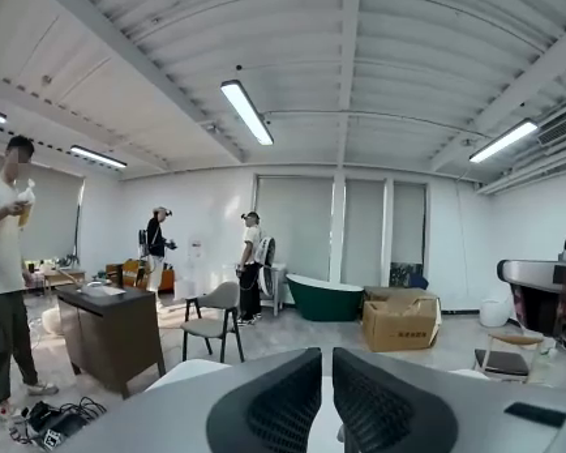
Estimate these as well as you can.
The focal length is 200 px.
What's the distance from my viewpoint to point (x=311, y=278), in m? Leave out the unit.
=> 3.41
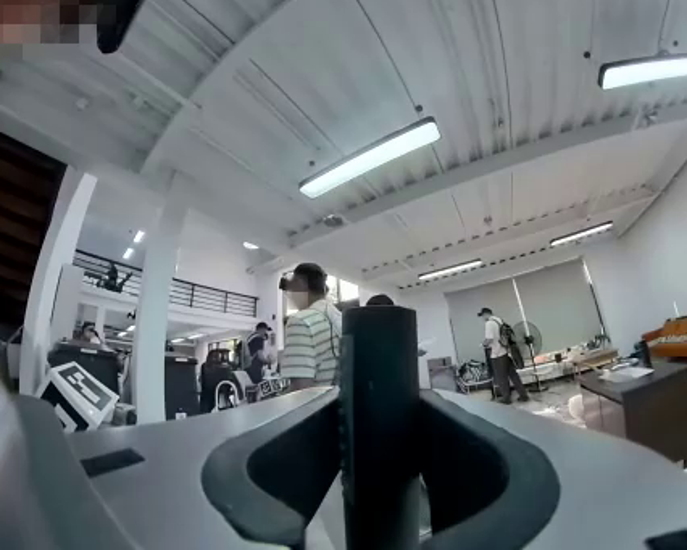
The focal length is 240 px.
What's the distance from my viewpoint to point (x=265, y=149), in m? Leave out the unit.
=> 2.00
